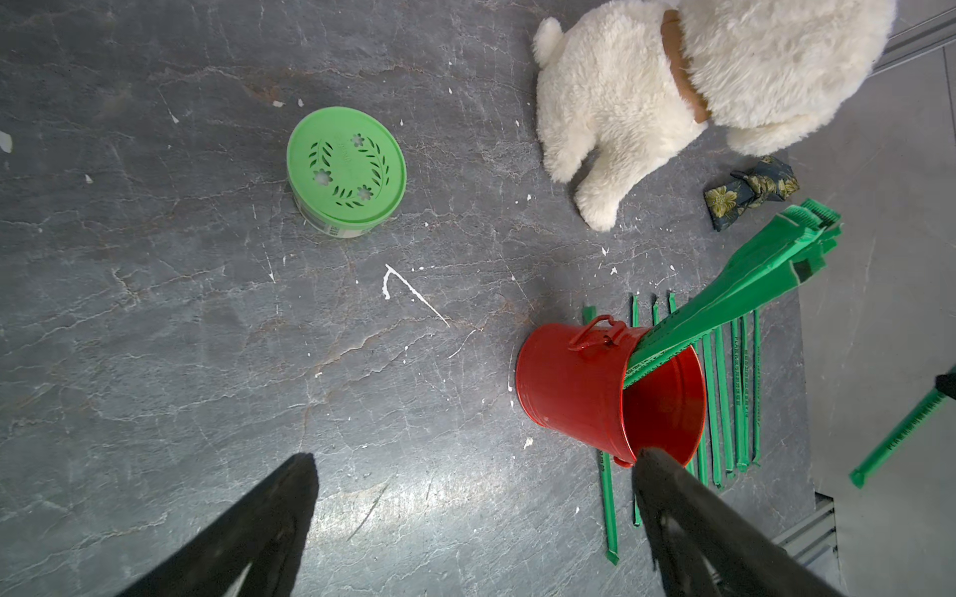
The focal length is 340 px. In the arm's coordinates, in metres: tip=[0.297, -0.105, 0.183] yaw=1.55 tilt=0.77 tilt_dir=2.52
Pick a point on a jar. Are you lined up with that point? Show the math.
Jar: at (346, 170)
Spot straight below the gripper: (366, 392)
Error right in the picture ≈ -0.027 m
Error up in the picture ≈ 0.128 m
Picture right, in the arm's axes = (cos(yaw), sin(yaw)) = (cos(1.55), sin(1.55)) = (0.021, 1.000)
Picture up, in the arm's axes = (-sin(yaw), cos(yaw)) = (-1.000, 0.021)
Move = error right × picture right + error up × picture up = -0.027 × (0.021, 1.000) + 0.128 × (-1.000, 0.021) = (-0.129, -0.024) m
Target = tip + move = (0.297, -0.105) + (-0.129, -0.024) = (0.168, -0.129) m
Distance to move = √((-0.129)² + (-0.024)²) = 0.131 m
Lined up (within 0.02 m)? 0.131 ≥ 0.02, so no
